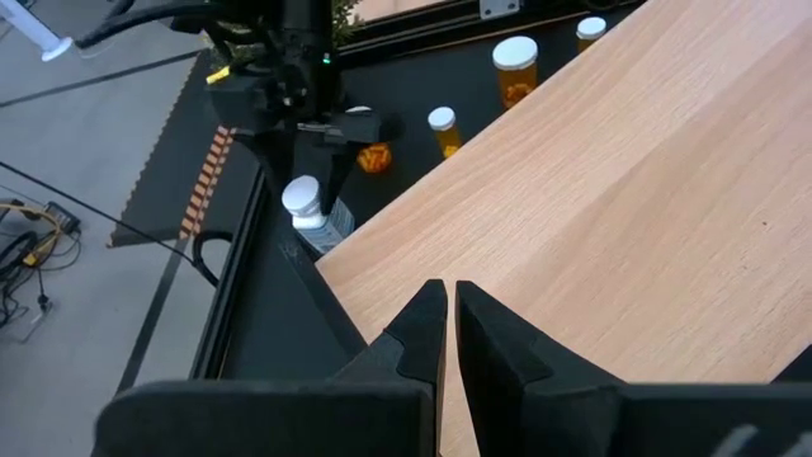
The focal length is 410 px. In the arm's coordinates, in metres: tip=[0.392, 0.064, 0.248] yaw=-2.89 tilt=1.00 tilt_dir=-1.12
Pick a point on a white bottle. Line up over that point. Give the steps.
White bottle: pixel (322, 229)
Going straight down, the gripper lands at: (496, 397)
Error right in the image: about -0.156 m
Error up in the image: about 0.186 m
Image right, in the arm's axes = (cos(yaw), sin(yaw)) = (cos(-2.89), sin(-2.89)) = (-0.969, -0.249)
Image up, in the arm's axes = (-sin(yaw), cos(yaw)) = (0.249, -0.969)
Move = error right * image right + error up * image up = -0.156 * (-0.969, -0.249) + 0.186 * (0.249, -0.969) = (0.197, -0.141) m
Goal = tip + move = (0.392, 0.064) + (0.197, -0.141) = (0.589, -0.077) m
Length of the move = sqrt(0.197^2 + (-0.141)^2) = 0.242 m
Already lined up (within 0.02 m)? 0.242 >= 0.02, so no
